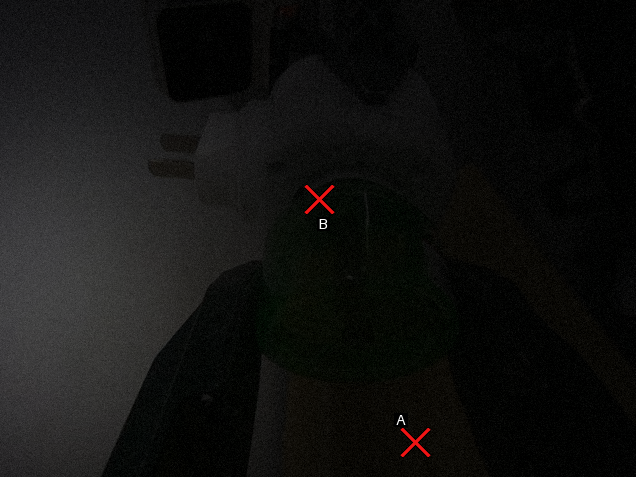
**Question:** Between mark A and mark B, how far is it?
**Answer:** ~11.0 in

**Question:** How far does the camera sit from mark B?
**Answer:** ~3.3 in

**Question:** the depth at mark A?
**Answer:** ~11.7 in

